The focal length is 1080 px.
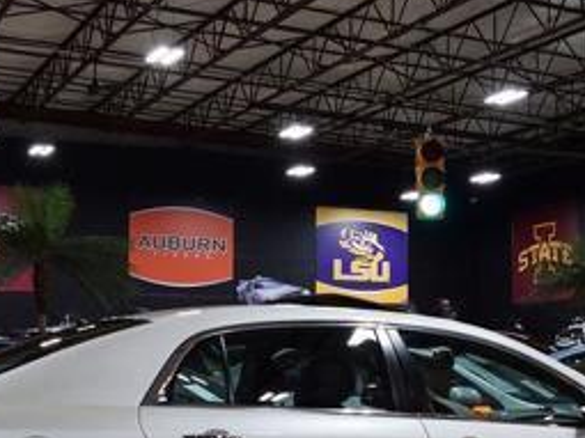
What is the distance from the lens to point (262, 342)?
13.6ft

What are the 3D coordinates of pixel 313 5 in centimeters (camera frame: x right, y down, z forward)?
(34, -372, 1933)

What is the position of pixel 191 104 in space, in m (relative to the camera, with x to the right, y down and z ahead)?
(-2.46, -2.76, 26.28)

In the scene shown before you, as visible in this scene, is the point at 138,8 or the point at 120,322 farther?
the point at 138,8

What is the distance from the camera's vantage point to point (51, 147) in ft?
82.1

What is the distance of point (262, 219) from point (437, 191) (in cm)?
1882

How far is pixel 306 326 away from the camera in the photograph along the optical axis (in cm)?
425

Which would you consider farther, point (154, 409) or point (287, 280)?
point (287, 280)

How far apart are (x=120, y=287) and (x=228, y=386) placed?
45.5ft

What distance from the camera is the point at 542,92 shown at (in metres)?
24.9

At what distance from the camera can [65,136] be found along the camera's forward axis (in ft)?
88.5

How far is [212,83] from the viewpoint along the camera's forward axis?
24.8 meters

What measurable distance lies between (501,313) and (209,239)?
926 cm

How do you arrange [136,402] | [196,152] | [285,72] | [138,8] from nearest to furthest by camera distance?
[136,402], [138,8], [285,72], [196,152]

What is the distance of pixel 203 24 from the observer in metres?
20.4

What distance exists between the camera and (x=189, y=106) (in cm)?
2650

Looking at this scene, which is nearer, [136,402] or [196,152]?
[136,402]

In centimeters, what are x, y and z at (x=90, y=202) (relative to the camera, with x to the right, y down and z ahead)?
(-496, -39, 2632)

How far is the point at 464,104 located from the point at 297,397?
22777 mm

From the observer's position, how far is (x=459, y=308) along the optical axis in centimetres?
3139

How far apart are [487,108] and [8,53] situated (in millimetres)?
11458

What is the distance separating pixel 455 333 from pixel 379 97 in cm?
2065

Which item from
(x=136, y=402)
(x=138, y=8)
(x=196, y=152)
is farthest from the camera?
(x=196, y=152)
